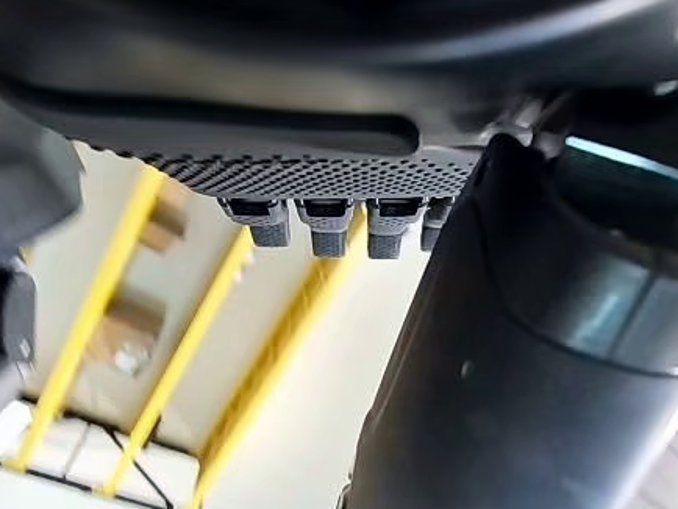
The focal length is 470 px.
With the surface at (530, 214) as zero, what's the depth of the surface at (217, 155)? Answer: About 2.4 centimetres.
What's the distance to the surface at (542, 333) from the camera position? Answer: Somewhere near 5.5 centimetres.
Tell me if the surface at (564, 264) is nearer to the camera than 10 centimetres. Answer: Yes
